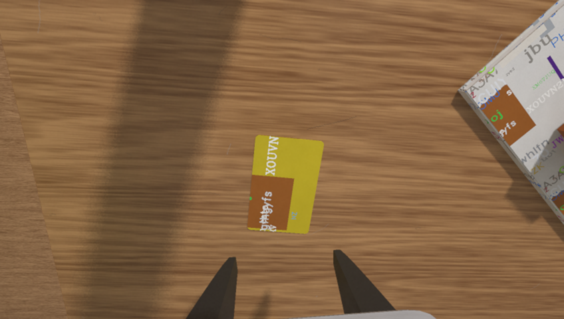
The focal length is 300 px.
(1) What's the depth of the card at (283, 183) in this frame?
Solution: About 24.5 cm
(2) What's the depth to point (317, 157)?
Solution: About 23.8 cm
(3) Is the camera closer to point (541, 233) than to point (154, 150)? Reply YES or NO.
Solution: NO
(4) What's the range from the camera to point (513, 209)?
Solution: About 26.6 cm
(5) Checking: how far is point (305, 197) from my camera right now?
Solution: About 25.0 cm
